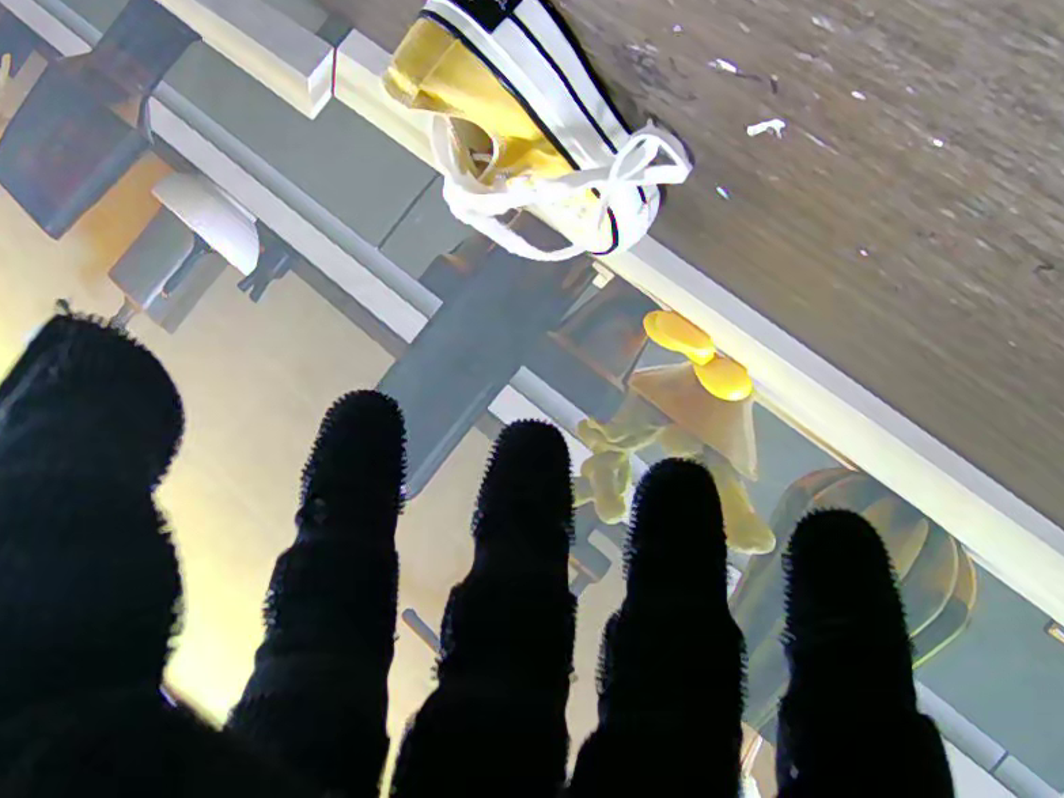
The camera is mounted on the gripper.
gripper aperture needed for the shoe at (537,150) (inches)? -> 3.6 in
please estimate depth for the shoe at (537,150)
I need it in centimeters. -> Approximately 35.2 cm.
